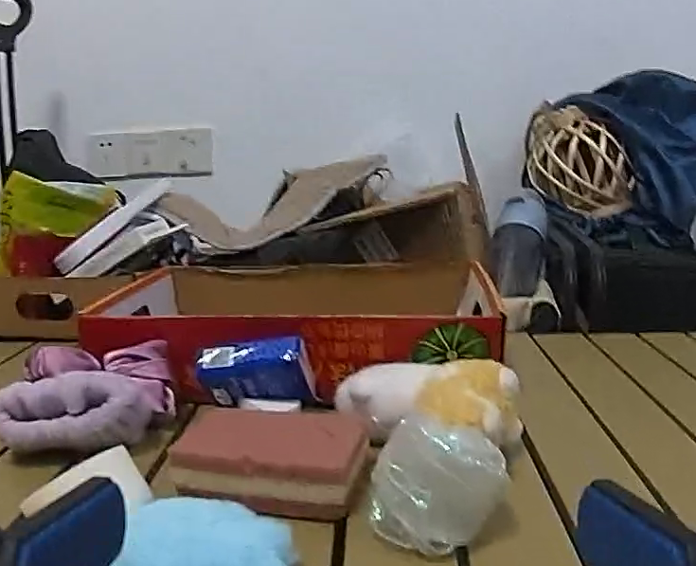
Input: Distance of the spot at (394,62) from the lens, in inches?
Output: 49.0 inches
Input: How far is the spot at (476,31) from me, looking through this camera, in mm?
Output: 1224 millimetres
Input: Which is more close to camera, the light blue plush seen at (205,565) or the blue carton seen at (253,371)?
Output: The light blue plush
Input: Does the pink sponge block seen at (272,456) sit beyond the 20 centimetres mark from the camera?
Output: Yes
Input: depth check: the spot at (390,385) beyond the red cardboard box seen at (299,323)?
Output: No
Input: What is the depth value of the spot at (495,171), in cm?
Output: 126.5 centimetres
